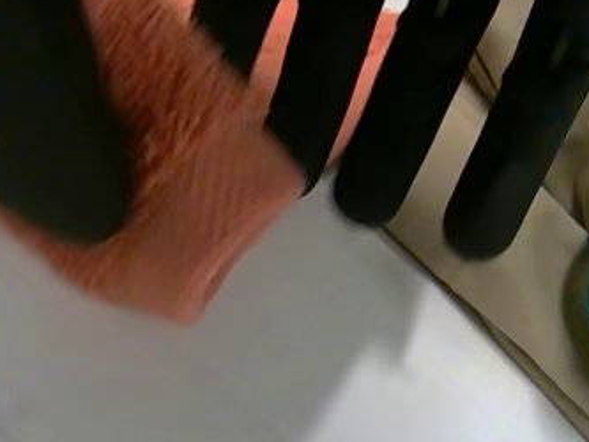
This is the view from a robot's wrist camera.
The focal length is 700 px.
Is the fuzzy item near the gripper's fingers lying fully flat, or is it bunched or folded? Bunched or folded
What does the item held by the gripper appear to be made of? Soft, fuzzy fabric
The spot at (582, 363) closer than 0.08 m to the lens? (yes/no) No
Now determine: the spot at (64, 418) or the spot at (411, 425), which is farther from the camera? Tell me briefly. It would be the spot at (411, 425).
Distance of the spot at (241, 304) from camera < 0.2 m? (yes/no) Yes
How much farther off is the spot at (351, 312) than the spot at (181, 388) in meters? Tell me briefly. 0.04 m more distance.
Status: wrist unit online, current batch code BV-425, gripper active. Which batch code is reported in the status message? The reported batch code is BV-425.
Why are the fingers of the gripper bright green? They are black, not green.
